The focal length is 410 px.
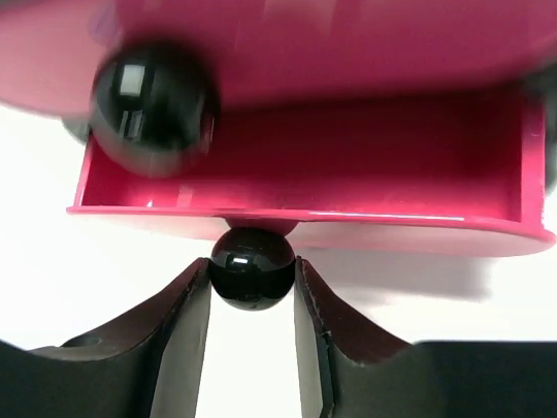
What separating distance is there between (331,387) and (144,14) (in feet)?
0.28

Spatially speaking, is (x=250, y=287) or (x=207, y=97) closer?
(x=207, y=97)

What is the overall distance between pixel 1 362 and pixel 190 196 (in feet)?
0.51

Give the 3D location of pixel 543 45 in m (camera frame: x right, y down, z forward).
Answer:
(0.054, -0.033, 0.084)

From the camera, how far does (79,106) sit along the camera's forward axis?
0.14m

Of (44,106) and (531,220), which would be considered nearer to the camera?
(531,220)

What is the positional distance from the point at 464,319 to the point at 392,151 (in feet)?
0.32

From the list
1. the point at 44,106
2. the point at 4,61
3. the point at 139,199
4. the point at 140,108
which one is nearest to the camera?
the point at 140,108

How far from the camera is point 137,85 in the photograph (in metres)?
0.09

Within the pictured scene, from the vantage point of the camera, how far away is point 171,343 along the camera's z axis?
85 millimetres

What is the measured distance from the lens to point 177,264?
27.2cm

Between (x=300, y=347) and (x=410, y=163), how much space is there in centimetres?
7.7

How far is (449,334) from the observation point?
194mm

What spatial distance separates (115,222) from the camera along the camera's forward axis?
0.17 meters

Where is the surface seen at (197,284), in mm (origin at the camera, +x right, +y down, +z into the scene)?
(-24, 22, 117)

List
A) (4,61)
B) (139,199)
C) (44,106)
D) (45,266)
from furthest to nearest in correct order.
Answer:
(45,266), (139,199), (44,106), (4,61)

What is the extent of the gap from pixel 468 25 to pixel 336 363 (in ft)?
0.23

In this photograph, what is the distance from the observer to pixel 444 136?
14.5cm

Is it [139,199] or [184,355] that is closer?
[184,355]

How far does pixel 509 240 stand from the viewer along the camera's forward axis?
0.12 metres

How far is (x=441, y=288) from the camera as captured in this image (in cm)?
20.1

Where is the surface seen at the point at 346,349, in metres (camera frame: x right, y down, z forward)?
(0.012, 0.025, 0.070)
